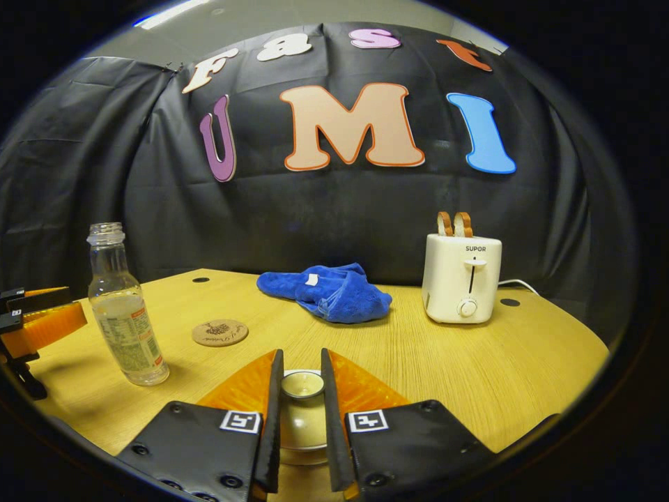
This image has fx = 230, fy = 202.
How far does the spot at x=366, y=404 lie from the point of view of this shot (centimeters)?
=> 7.6
The spot at x=253, y=102 closer than the teacup lid near x=302, y=385? Answer yes or no.
=> no
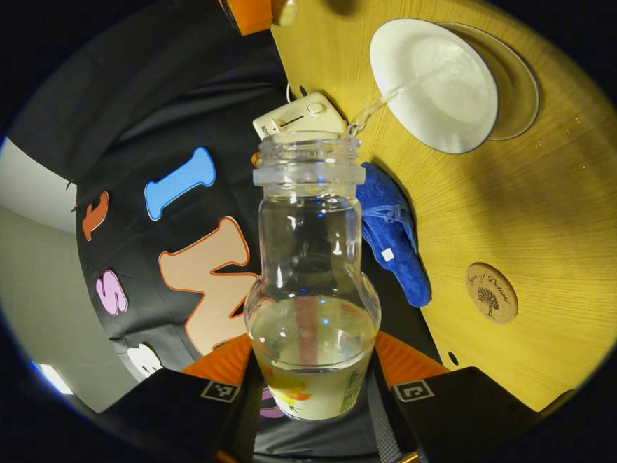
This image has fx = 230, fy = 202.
How far does the spot at x=489, y=211 lie from the point of view of this shot (centimeters)?
=> 17.0
The spot at x=405, y=333 closer than the spot at x=326, y=314? Answer yes or no.
=> no
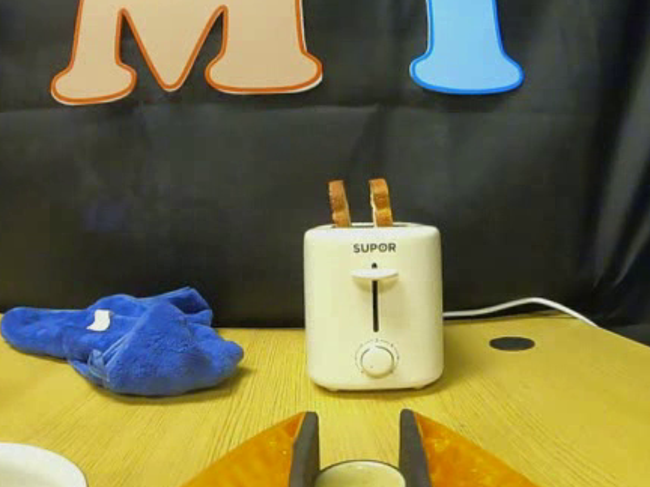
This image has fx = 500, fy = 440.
How far does the crumpled blue cloth near x=128, y=340 lie from the point of view of this shot (centimeters)?
=> 43.1
The spot at x=229, y=63 closer than the spot at x=513, y=412? Answer yes or no.
=> no
